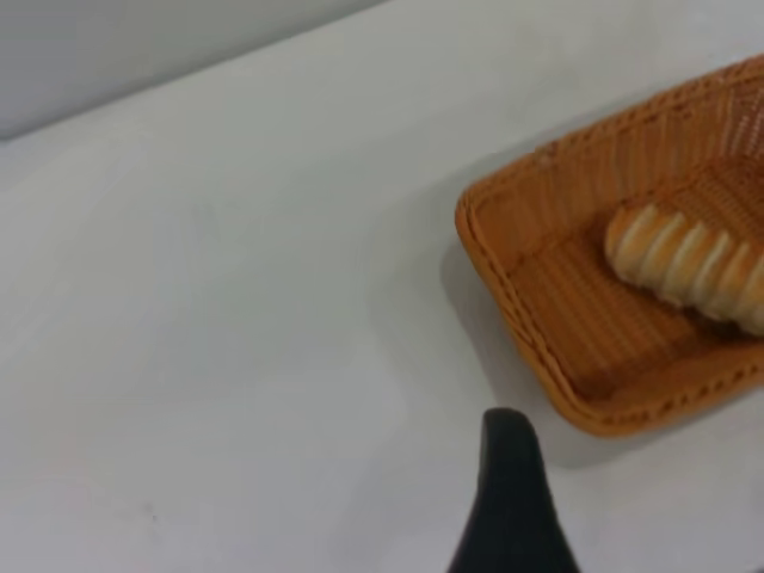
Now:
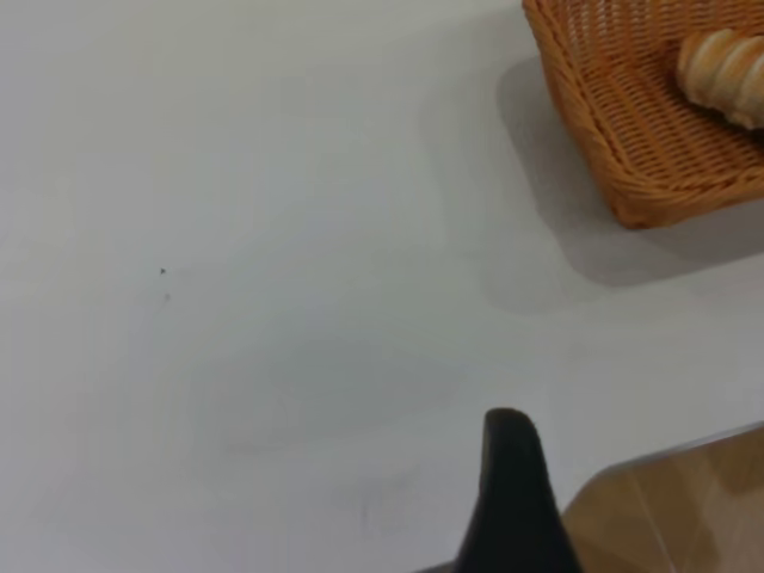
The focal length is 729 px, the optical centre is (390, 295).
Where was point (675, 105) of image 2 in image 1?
[607, 282]
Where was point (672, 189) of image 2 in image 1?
[615, 424]
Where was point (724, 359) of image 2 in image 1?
[676, 539]
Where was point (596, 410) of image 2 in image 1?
out of view
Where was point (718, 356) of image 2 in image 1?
[671, 537]
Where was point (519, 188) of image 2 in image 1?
[474, 376]
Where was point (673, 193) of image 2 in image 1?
[617, 430]
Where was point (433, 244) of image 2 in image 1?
[401, 446]
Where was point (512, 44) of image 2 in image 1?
[449, 219]
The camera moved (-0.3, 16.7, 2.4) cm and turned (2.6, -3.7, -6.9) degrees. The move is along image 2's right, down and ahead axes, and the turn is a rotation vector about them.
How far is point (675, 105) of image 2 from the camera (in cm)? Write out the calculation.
In image 1: (607, 282)
Lens distortion: small
Without the rotation = (607, 282) rotated by (-2.6, 3.7, 6.9) degrees = (657, 345)
Shift in y = 345 - 105 = 240 px
Pixels from centre = 345 - 295 = 50 px
Depth = (focal length * move down - pixels from centre * move ahead) / shift = (729 * 16.7 - 50 * 2.4) / 240 = (12174.3 - 120) / 240 = 12054.3 / 240 = 50.2 cm
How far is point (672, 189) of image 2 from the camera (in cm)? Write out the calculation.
In image 1: (615, 424)
Lens distortion: small
Without the rotation = (615, 424) rotated by (-2.6, 3.7, 6.9) degrees = (650, 492)
Shift in y = 492 - 189 = 303 px
Pixels from centre = 492 - 295 = 197 px
Depth = (focal length * move down - pixels from centre * move ahead) / shift = (729 * 16.7 - 197 * 2.4) / 303 = (12174.3 - 472.8) / 303 = 11701.5 / 303 = 38.6 cm
